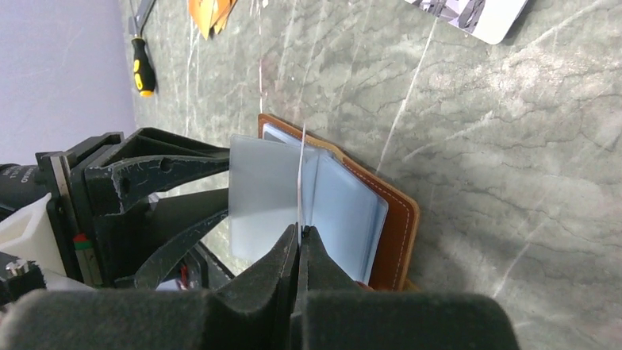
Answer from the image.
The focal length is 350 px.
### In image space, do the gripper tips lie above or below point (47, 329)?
The gripper tips appear above point (47, 329) in the camera image.

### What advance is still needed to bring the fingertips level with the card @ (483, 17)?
I'd say 4.2 centimeters.

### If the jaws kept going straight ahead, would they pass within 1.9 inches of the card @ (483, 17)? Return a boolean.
false

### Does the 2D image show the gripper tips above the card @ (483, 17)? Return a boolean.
False.

